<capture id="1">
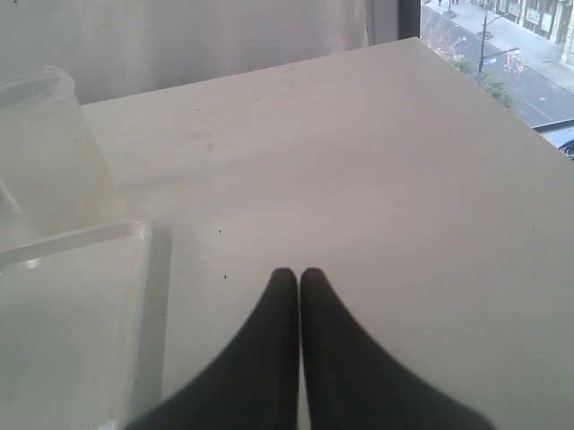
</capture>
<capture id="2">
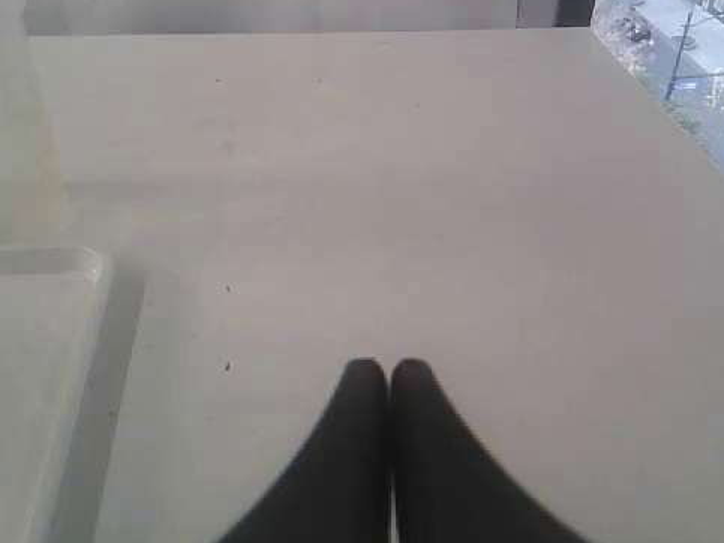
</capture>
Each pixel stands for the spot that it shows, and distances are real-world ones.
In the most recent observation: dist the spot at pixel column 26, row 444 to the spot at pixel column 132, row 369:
2.2 inches.
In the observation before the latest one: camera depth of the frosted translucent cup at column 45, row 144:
15.2 inches.
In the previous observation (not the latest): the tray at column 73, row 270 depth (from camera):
15.8 inches.
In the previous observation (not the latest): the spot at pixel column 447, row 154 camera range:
18.8 inches.
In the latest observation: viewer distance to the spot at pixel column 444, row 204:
19.2 inches.
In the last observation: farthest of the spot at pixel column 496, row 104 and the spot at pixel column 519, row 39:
The spot at pixel column 519, row 39.
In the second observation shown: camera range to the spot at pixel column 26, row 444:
12.8 inches.
